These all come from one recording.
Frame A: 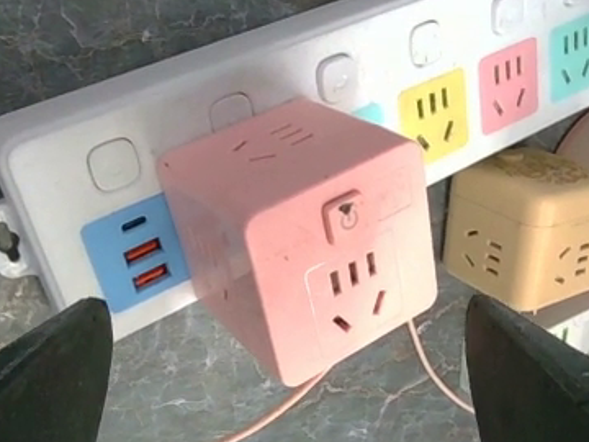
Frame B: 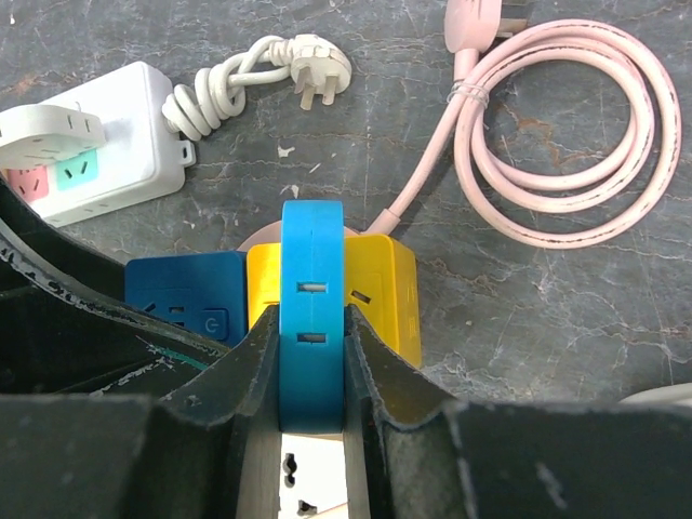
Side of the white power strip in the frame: left.
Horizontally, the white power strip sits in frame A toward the right.
